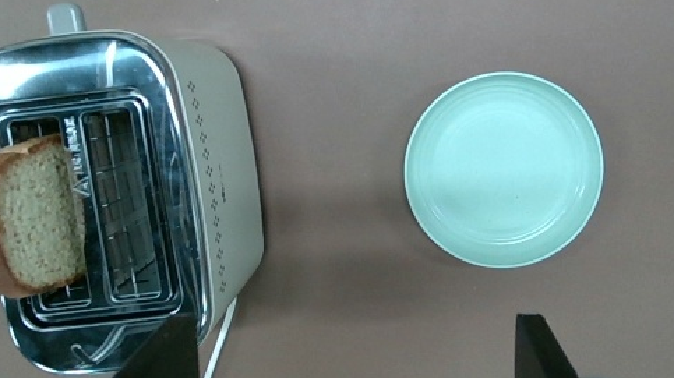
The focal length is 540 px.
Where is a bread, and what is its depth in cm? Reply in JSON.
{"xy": [23, 216], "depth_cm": 35.6}
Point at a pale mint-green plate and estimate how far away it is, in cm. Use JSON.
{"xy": [504, 168], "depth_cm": 55.5}
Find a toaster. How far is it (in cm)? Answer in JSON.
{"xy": [147, 115], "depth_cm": 37.8}
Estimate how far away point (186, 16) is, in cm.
54.9
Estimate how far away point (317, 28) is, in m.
0.549
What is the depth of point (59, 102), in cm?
37.4
